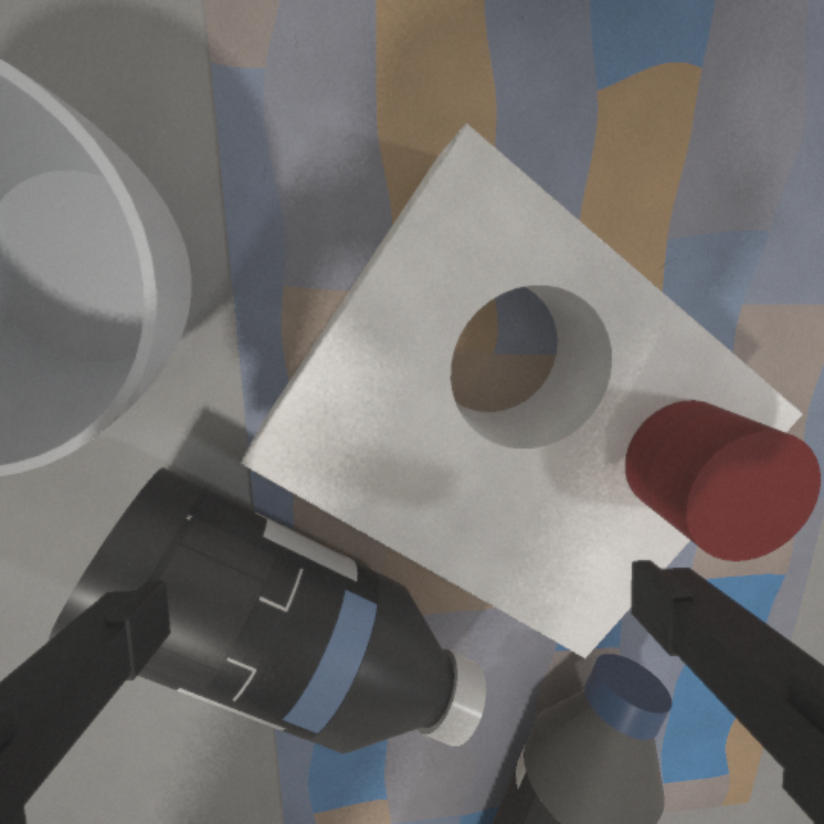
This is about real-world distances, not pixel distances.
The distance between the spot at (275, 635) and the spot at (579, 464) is 106 mm.
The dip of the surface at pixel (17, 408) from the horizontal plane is 79 degrees.
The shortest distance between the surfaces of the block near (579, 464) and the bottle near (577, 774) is 26 mm.
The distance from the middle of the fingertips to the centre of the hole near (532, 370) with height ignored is 62 mm.
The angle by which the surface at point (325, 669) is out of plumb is 65 degrees.
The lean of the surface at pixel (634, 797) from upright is 62 degrees.
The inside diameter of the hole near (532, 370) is 49 mm.
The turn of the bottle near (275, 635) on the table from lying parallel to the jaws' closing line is 35 degrees.
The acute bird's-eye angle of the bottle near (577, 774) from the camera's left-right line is 74 degrees.
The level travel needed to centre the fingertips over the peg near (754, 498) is 96 mm.
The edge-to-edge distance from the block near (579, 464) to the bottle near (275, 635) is 18 mm.
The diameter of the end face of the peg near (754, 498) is 38 mm.
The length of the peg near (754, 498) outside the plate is 30 mm.
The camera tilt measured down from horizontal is 72 degrees.
